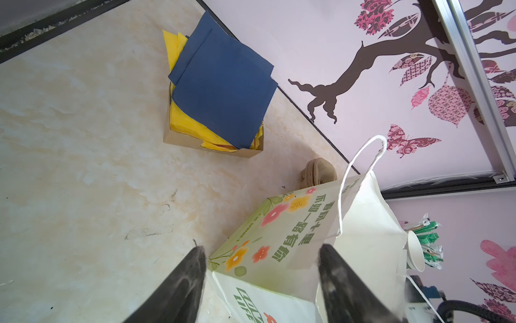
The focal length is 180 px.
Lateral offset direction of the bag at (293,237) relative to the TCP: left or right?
Right.
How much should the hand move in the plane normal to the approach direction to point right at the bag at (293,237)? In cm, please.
Right: 4.5cm, down: 11.4cm.
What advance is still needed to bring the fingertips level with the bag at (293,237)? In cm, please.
10.8cm.
